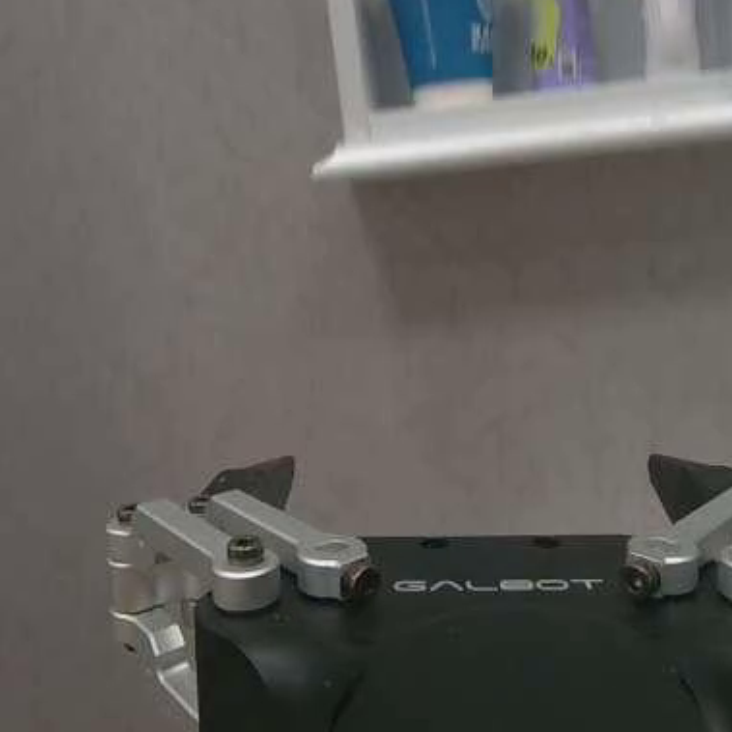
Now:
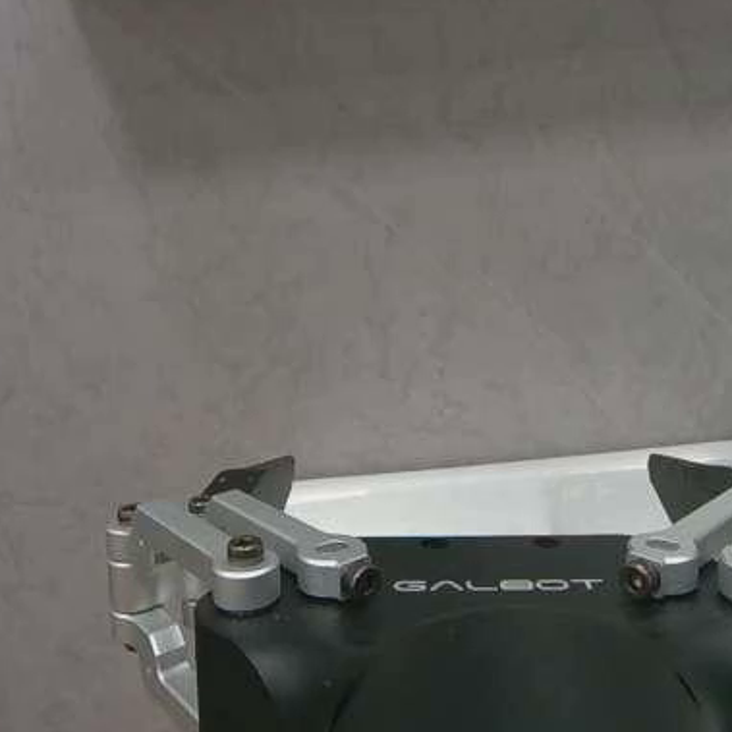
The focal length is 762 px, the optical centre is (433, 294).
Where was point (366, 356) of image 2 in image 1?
[579, 473]
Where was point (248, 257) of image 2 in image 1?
[483, 390]
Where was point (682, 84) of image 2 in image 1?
out of view
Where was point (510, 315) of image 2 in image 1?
[705, 439]
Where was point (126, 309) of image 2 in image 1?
[381, 432]
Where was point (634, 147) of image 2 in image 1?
out of view
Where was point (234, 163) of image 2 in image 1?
[475, 314]
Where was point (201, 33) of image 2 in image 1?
[454, 214]
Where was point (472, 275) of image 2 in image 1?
[672, 405]
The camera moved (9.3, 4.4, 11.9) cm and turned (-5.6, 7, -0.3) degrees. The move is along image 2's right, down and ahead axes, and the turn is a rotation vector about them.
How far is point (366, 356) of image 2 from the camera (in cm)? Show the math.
In image 1: (579, 473)
Lens distortion: small
With the camera's turn undone = (579, 473) rotated by (5.6, -7, 0.3) degrees = (482, 394)
Parallax in x = 482 - 366 = 116 px
Pixels from centre = 482 - 433 = 49 px
Depth = (focal length × move right - pixels from centre × move ahead) / parallax = (762 × 9.3 - 49 × 11.9) / 116 = (7086.6 - 583.1) / 116 = 6503.5 / 116 = 56.1 cm
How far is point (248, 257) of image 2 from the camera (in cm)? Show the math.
In image 1: (483, 390)
Lens distortion: small
With the camera's turn undone = (483, 390) rotated by (5.6, -7, 0.3) degrees = (389, 315)
Parallax in x = 389 - 248 = 141 px
Pixels from centre = 389 - 433 = -44 px
Depth = (focal length × move right - pixels from centre × move ahead) / parallax = (762 × 9.3 - (-44) × 11.9) / 141 = (7086.6 - (-523.6)) / 141 = 7610.2 / 141 = 54.0 cm
